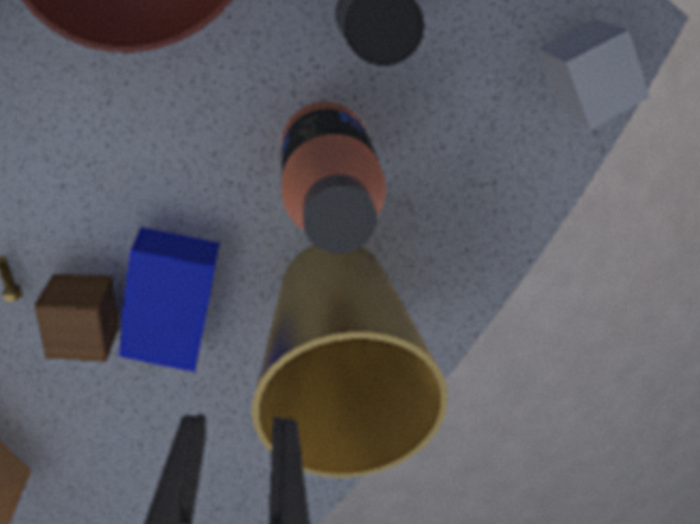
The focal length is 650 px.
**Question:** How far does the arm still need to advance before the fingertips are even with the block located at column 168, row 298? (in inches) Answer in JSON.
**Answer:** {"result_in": 7.3}

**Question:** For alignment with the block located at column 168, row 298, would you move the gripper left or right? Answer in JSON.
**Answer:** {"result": "left"}

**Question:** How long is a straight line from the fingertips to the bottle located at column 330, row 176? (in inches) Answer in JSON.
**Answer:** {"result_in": 5.2}

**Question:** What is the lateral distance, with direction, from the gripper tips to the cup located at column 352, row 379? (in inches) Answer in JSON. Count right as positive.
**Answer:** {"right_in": 1.9}

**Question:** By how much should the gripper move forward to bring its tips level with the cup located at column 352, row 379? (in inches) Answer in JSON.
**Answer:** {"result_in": 6.7}

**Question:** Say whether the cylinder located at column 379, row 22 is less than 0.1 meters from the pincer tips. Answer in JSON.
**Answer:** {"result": false}

